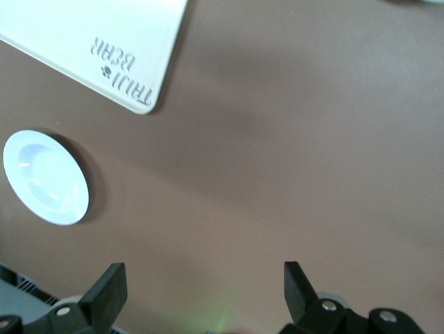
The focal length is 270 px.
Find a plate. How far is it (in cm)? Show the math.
Pixel: (45, 178)
Opposite edges: (12, 136), (80, 219)
Size in the image = sqrt((80 - 12)^2 + (219 - 136)^2) = 107 px
Real size: about 21.9 cm
Depth = focal length * real size / size in the image = 270 * 21.9 / 107 = 55.3 cm
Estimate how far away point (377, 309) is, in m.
0.100
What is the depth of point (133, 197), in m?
0.562
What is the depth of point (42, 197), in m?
0.617
